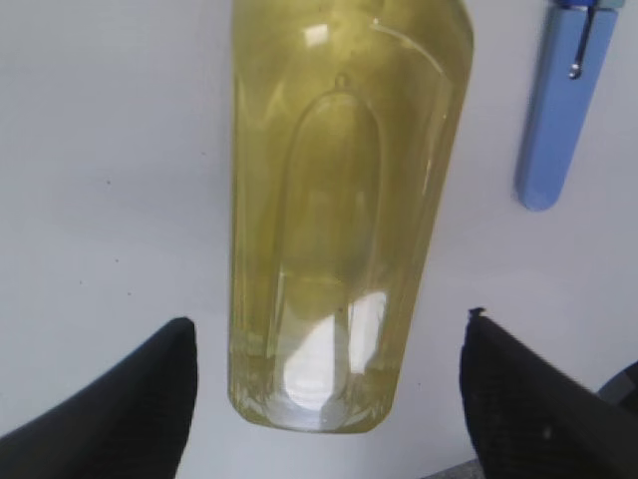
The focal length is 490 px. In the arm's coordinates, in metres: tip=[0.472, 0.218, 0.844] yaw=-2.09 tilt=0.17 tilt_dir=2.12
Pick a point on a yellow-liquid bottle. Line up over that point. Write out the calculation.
Yellow-liquid bottle: at (351, 85)
Where the gripper would land: (334, 290)
Offset right in the image ≈ 0.003 m
Offset up in the image ≈ 0.058 m
Image right, in the arm's axes = (cos(yaw), sin(yaw)) = (cos(-2.09), sin(-2.09)) = (-0.496, -0.868)
Image up, in the arm's axes = (-sin(yaw), cos(yaw)) = (0.868, -0.496)
Move = offset right × image right + offset up × image up = 0.003 × (-0.496, -0.868) + 0.058 × (0.868, -0.496) = (0.049, -0.031) m
Goal = tip + move = (0.472, 0.218) + (0.049, -0.031) = (0.521, 0.187) m
Distance to move = √(0.049² + (-0.031)²) = 0.058 m
Already lined up (within 0.02 m)? 0.058 ≥ 0.02, so no
